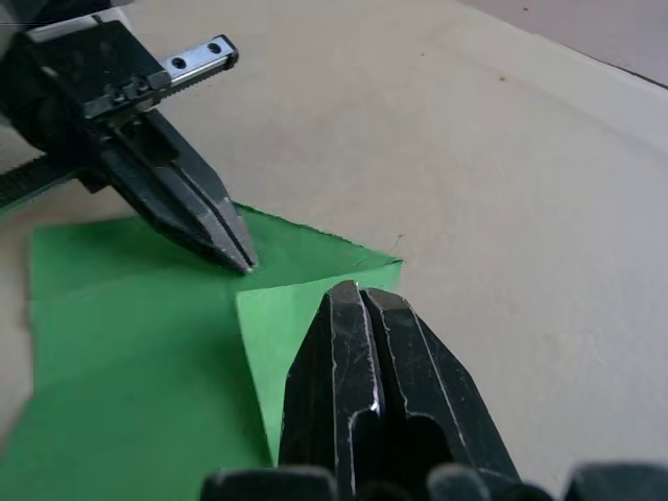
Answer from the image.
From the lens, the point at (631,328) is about 6.0 in away.
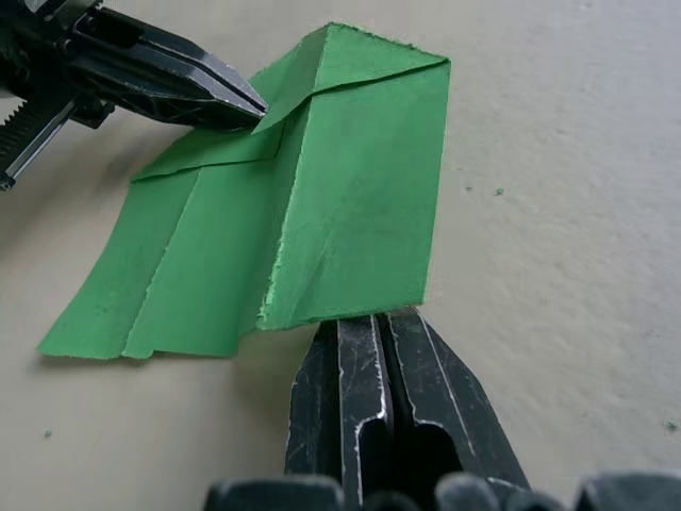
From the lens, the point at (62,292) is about 6.5 in away.
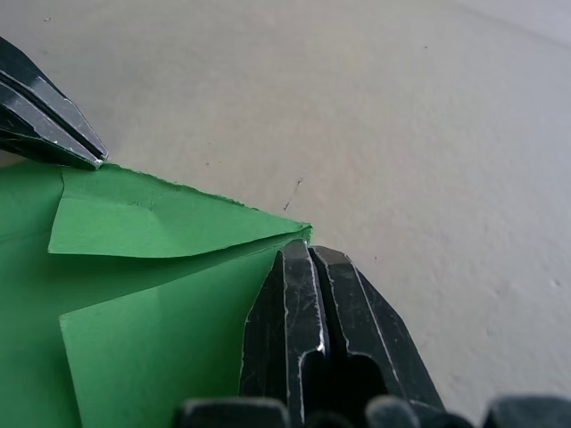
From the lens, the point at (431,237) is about 4.3 in away.
